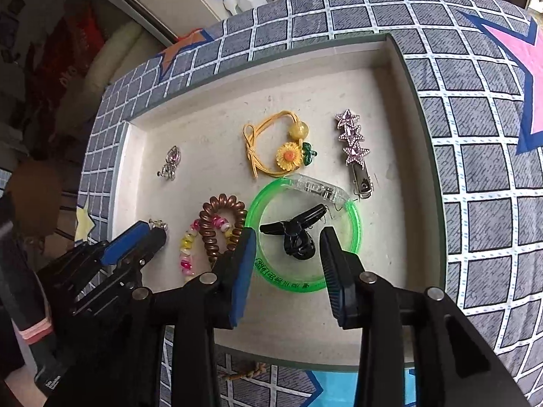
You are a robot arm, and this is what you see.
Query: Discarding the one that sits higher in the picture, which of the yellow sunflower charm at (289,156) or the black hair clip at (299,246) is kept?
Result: the black hair clip
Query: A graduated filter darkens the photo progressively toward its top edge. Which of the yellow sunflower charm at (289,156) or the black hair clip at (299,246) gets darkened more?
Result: the yellow sunflower charm
